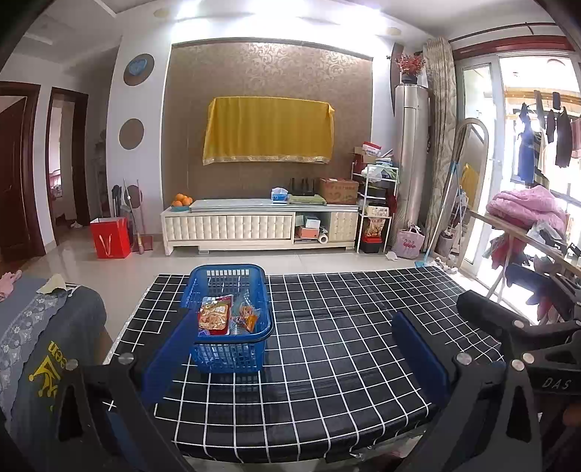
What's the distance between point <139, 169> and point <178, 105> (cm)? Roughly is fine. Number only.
73
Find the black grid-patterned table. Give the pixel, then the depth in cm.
<346, 365>, 42 centimetres
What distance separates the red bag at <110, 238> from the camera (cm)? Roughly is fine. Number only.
158
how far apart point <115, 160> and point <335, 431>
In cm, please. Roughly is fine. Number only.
260
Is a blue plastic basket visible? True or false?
true
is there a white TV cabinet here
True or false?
true
